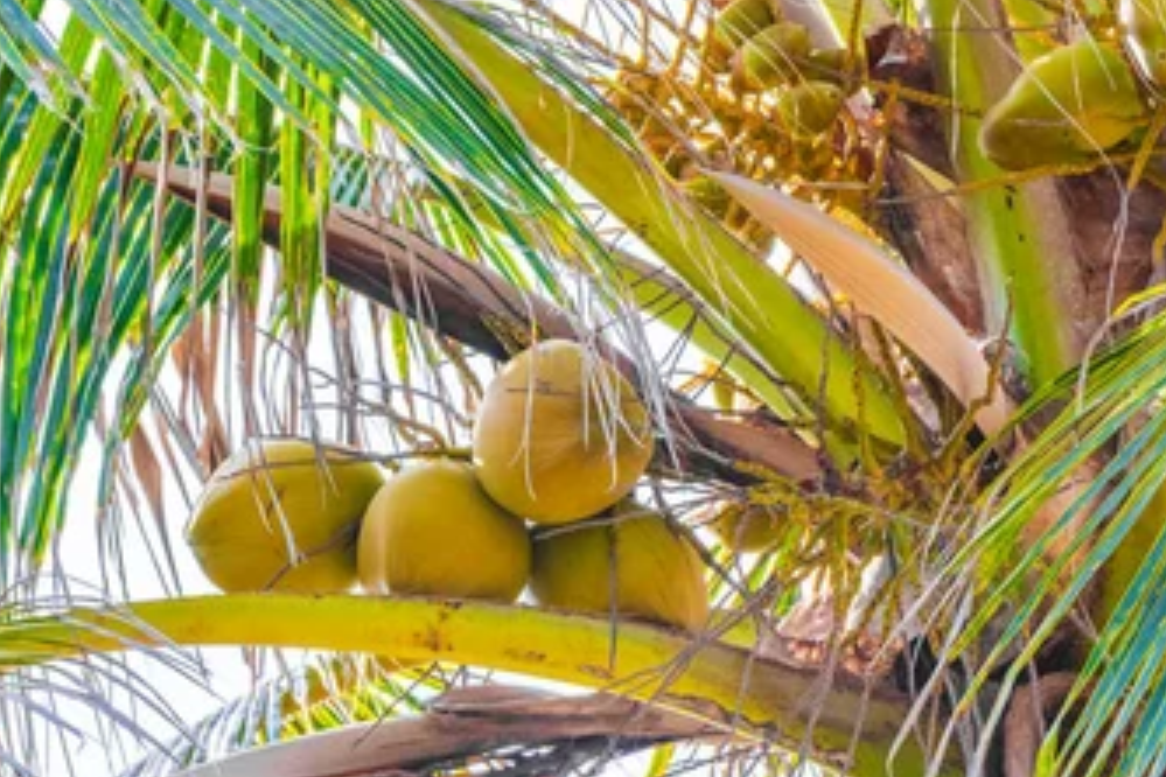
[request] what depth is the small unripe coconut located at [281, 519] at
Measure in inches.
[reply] Close to 175.1 in.
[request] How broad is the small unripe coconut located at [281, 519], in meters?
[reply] Around 0.185 m across.
